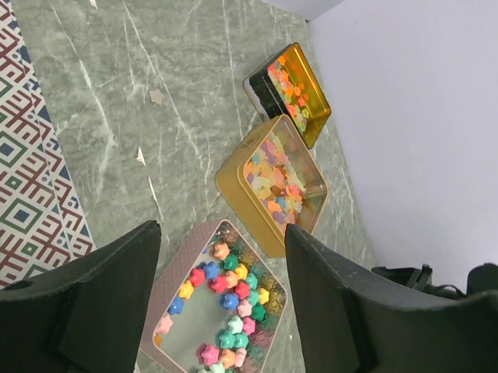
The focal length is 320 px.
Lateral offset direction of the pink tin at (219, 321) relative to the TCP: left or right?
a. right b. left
b
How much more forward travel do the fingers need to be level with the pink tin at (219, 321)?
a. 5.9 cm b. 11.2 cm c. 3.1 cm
a
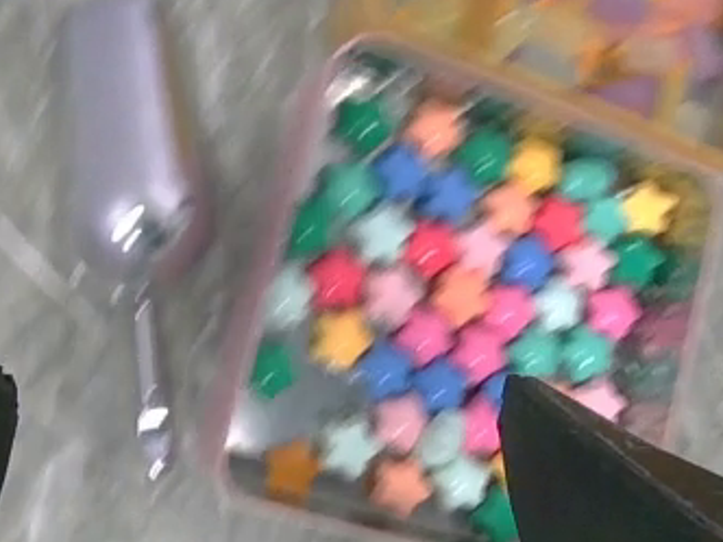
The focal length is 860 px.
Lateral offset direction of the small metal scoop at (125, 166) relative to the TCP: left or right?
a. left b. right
a
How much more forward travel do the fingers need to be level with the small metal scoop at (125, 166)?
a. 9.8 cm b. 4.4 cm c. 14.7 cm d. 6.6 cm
c
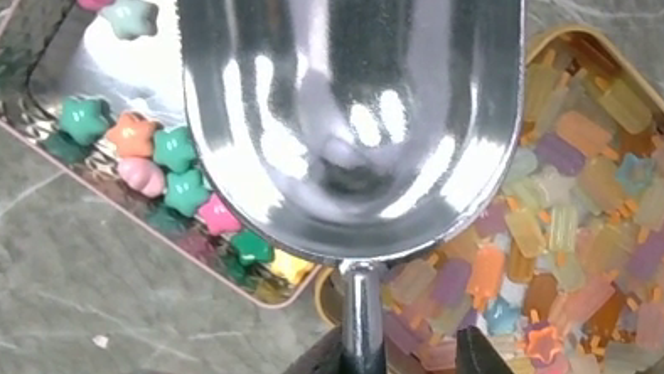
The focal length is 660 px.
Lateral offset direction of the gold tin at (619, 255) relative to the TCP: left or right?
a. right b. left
a
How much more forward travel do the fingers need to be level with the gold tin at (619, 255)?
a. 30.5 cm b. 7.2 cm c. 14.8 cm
c
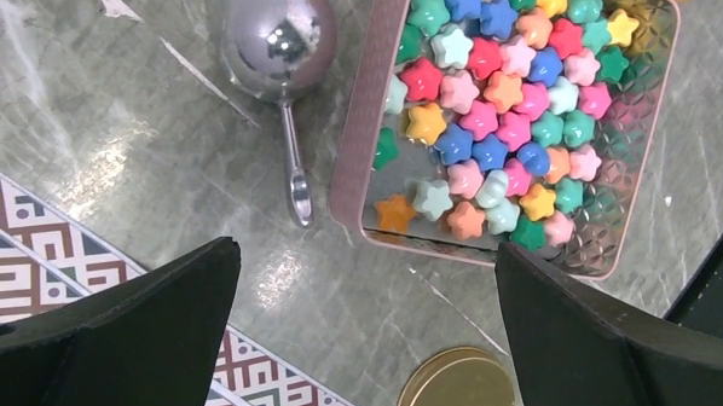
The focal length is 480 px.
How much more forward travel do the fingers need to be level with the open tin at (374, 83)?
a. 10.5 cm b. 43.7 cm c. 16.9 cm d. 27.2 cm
a
